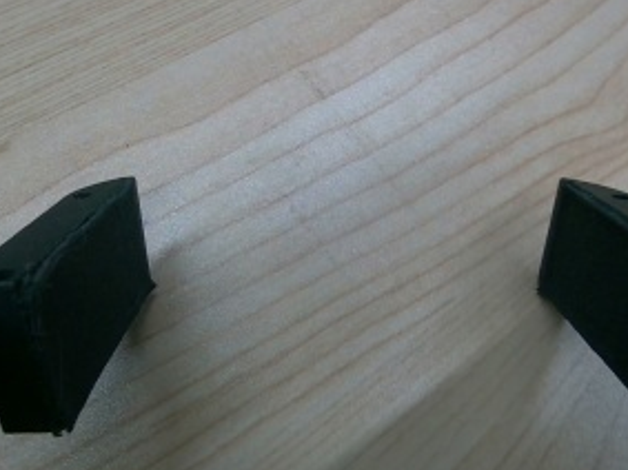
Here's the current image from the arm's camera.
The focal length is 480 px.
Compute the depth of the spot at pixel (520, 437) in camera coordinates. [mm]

approximately 98 millimeters

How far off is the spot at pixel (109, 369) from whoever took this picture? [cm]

approximately 10.0 centimeters

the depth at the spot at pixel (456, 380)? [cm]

approximately 10.1 centimeters

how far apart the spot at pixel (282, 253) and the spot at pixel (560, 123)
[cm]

approximately 8.0 centimeters

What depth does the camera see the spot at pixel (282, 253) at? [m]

approximately 0.110 meters

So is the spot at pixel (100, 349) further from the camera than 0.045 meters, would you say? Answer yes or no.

yes

